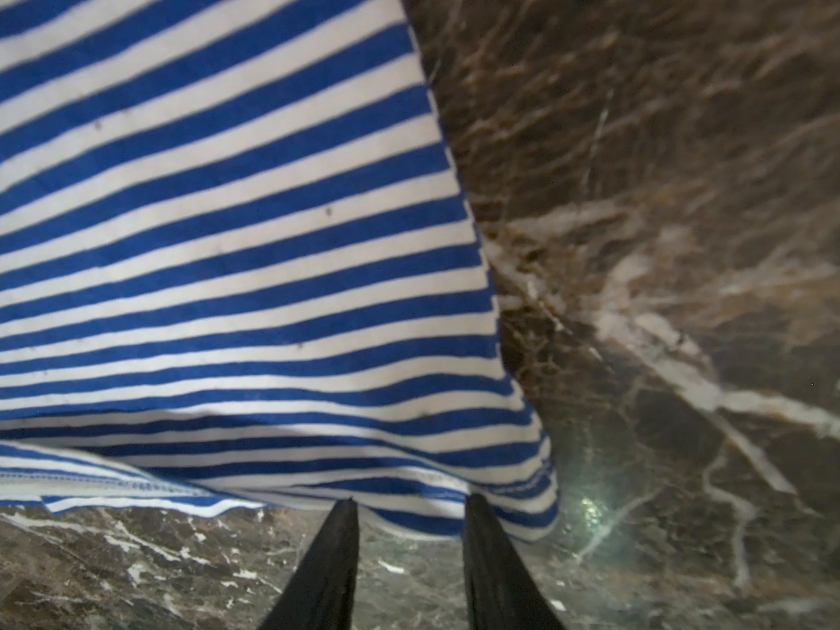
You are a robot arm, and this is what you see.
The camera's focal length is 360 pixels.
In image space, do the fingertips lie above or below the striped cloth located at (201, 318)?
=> Below
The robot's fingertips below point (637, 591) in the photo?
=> No
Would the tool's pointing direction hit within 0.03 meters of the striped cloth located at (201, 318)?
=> No
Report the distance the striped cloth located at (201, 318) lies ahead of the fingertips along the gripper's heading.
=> Around 0.022 meters
